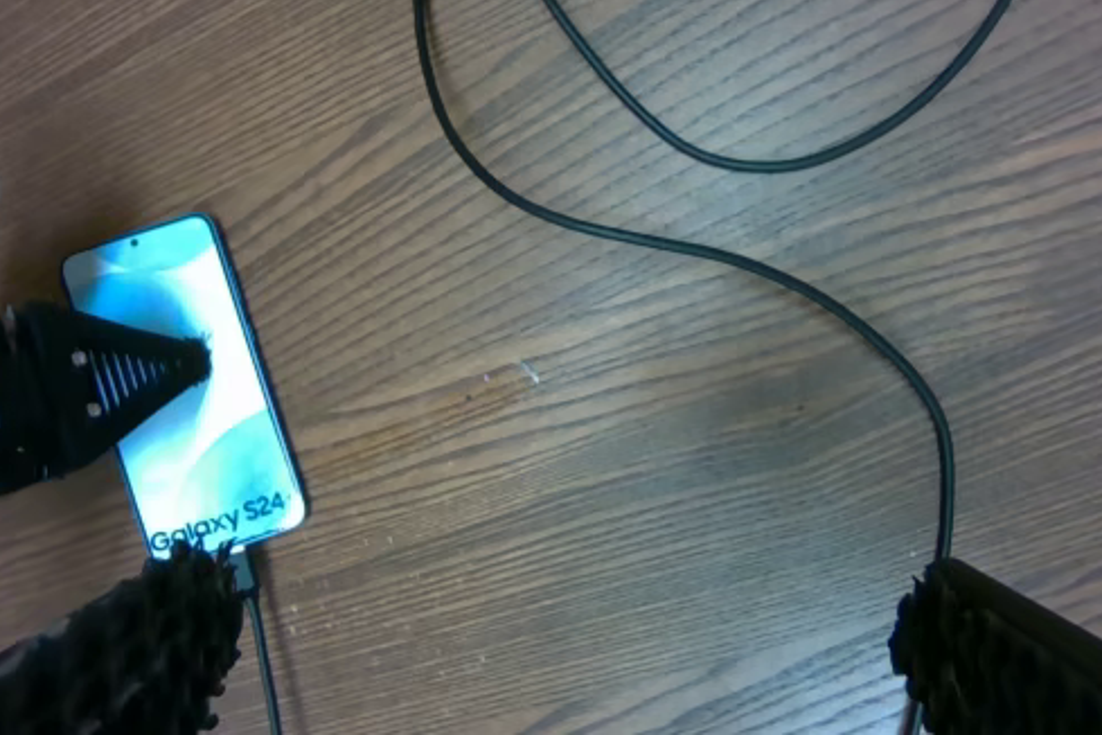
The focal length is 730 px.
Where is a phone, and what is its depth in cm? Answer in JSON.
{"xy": [210, 465], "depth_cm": 35.6}
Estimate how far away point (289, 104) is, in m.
0.347
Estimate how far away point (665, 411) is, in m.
0.316
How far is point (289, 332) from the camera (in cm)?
35.2
